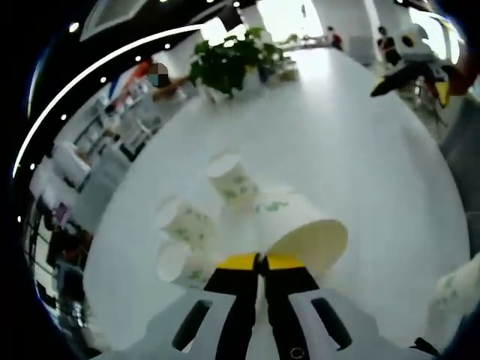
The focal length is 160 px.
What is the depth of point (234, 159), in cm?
21.0
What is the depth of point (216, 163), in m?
0.217
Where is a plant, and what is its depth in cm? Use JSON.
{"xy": [220, 65], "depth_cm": 43.4}
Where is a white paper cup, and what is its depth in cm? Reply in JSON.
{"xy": [229, 176], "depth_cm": 19.9}
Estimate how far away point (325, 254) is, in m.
0.102
